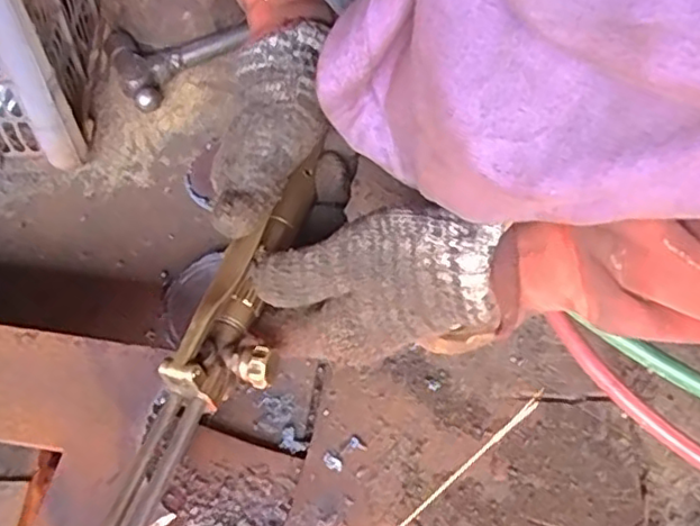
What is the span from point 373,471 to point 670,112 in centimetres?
33.6

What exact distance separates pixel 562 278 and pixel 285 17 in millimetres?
225

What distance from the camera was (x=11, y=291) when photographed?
1.753 ft

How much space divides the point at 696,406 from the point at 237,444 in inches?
13.18

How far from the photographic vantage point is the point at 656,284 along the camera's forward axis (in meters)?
0.320

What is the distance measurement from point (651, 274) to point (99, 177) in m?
0.471

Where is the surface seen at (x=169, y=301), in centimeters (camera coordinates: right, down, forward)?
(-14.1, 3.0, 53.6)

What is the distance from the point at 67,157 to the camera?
1.921ft

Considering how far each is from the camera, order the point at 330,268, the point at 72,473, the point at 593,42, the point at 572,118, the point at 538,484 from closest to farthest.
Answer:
the point at 593,42 → the point at 572,118 → the point at 330,268 → the point at 72,473 → the point at 538,484

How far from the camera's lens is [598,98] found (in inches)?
8.65

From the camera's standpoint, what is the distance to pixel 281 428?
19.54 inches

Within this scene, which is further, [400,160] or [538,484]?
[538,484]

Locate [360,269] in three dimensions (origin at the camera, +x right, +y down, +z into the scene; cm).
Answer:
(0.5, 0.3, 33.8)

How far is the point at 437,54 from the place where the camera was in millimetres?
224

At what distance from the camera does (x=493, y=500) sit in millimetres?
459

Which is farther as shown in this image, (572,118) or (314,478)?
(314,478)

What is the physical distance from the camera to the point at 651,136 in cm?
20.3

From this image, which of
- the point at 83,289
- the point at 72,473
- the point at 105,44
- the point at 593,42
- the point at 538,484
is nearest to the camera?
the point at 593,42

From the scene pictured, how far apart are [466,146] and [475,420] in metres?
0.294

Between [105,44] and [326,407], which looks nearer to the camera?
[326,407]

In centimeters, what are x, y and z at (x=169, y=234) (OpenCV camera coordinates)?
(-15.4, -2.4, 58.1)

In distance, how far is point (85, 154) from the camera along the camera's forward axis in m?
0.609

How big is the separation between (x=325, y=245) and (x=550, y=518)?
243mm
